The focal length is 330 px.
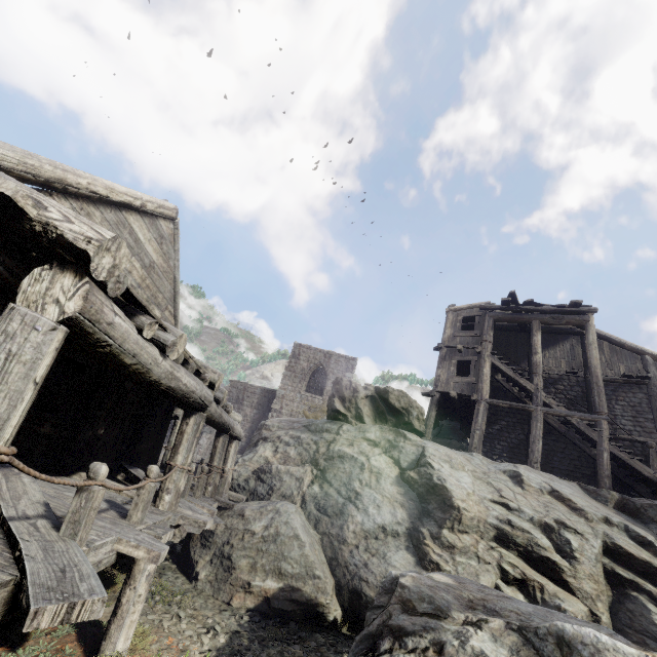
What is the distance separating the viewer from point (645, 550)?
348 inches

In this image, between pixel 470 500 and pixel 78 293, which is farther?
pixel 470 500

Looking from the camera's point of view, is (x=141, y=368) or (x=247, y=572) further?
(x=247, y=572)

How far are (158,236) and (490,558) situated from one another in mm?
11715

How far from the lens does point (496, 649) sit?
10.7 ft

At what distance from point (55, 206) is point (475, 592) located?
653 centimetres

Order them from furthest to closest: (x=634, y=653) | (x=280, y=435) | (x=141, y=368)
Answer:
(x=280, y=435) > (x=141, y=368) > (x=634, y=653)

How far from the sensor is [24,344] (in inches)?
94.3

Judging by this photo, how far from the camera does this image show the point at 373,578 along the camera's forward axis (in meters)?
8.29

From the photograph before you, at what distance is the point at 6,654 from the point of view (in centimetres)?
482

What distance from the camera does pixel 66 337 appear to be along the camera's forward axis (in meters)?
2.73

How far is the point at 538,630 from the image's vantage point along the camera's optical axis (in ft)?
10.6

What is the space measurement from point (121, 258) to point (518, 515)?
11548 millimetres

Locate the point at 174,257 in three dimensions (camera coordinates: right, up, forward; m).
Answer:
(-4.12, 1.90, 8.77)

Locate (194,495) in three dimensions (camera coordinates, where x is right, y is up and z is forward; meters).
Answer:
(-3.46, -4.31, 8.49)

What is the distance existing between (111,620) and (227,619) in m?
2.94

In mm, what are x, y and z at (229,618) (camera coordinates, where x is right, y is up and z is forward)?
(-2190, -6411, 7262)

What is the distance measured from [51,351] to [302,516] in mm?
9577

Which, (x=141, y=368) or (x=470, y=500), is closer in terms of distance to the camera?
(x=141, y=368)

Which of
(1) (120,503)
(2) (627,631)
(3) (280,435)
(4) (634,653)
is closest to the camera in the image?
(4) (634,653)

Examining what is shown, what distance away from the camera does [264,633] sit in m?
7.03

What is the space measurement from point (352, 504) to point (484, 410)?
8985 mm

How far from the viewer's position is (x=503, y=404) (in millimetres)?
15711
